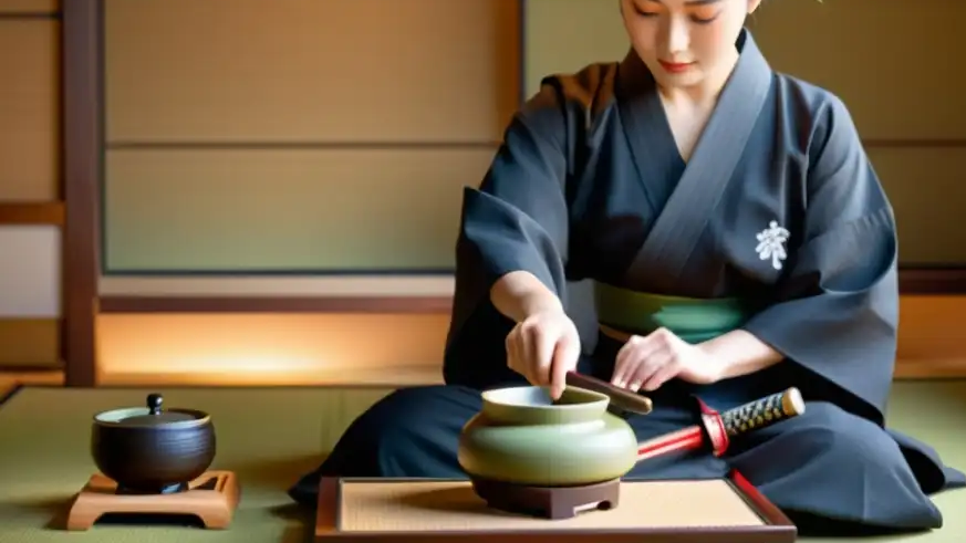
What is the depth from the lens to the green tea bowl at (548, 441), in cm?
276.0
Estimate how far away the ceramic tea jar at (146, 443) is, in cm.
304.7
